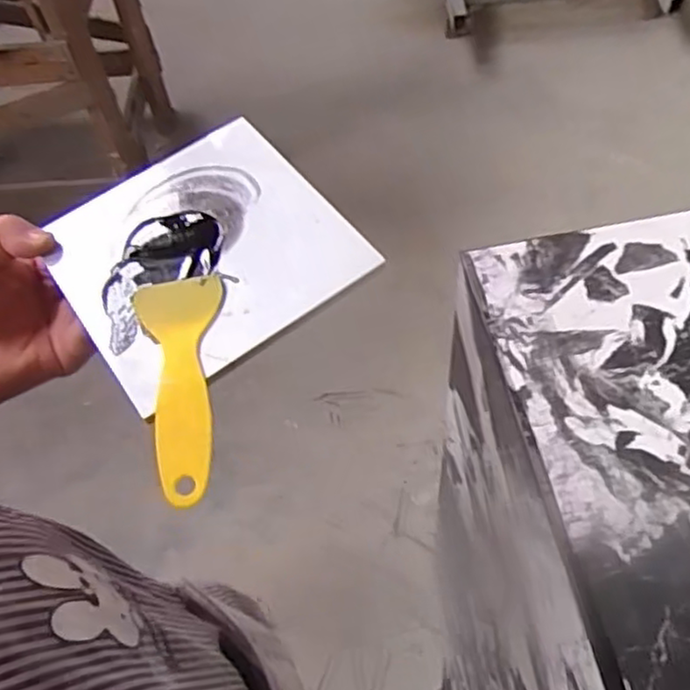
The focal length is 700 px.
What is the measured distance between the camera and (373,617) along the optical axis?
1.319 metres

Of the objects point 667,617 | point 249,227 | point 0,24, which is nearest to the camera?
point 667,617

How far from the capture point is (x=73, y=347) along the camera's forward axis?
42.9 cm

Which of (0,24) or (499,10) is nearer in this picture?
(0,24)

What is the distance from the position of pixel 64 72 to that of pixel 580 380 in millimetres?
1398

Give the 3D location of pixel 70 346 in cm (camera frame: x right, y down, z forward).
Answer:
(-16.8, 0.1, 42.8)

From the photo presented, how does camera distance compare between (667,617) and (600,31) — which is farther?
(600,31)

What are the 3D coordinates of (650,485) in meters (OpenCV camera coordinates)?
(0.162, 0.074, 0.370)

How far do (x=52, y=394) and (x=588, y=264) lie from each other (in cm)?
150.5

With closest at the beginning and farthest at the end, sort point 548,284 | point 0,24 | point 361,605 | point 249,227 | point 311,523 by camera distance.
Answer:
point 249,227 < point 548,284 < point 361,605 < point 311,523 < point 0,24

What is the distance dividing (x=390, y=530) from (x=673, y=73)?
65.50 inches

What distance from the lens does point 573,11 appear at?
216.7 centimetres

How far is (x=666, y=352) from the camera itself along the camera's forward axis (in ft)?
1.351

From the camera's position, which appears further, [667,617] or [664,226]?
[664,226]

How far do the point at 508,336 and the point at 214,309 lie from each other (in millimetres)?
179

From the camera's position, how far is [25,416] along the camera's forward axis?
1.628m

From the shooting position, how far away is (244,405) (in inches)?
65.52

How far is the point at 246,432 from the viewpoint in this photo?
162.2cm

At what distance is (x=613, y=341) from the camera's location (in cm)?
42.0

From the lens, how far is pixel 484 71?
213.9 cm

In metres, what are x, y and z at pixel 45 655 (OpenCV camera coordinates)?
(-0.130, 0.134, 0.303)

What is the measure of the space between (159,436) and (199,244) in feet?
0.392

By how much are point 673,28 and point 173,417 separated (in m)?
2.321
